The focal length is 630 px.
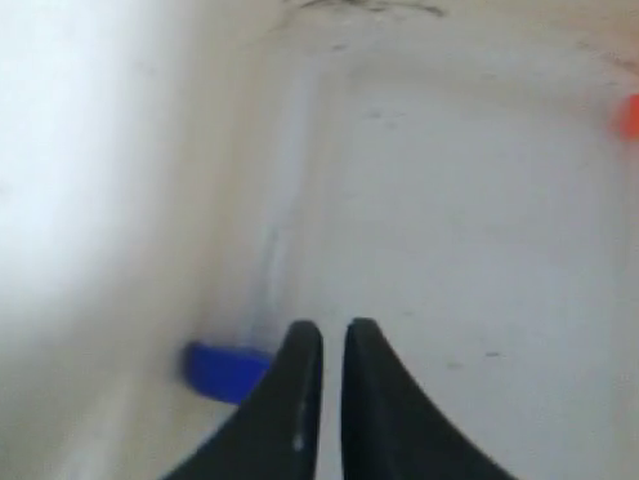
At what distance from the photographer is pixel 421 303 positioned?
19.4cm

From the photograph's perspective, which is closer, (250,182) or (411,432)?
(411,432)

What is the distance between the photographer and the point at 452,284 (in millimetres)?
193

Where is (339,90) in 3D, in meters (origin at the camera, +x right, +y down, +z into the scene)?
(0.006, -0.046, 0.195)

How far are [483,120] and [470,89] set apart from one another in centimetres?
1.0

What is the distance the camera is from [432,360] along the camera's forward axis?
19.4 centimetres

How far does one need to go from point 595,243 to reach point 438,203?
0.048 meters

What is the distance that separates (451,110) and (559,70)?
0.113ft

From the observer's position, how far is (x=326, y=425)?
199mm

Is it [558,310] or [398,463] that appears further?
[558,310]

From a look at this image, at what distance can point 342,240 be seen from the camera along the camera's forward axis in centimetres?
19.6

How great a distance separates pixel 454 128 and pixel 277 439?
135mm

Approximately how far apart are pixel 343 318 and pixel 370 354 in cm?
9.4

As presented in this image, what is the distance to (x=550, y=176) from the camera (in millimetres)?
190

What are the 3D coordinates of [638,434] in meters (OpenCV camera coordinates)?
(0.093, 0.056, 0.188)

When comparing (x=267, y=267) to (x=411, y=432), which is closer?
(x=411, y=432)

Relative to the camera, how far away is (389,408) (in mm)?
87

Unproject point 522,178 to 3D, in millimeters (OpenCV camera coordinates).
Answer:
(62, -19, 191)

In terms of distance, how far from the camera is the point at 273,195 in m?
0.197

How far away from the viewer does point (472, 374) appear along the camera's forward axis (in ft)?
0.633
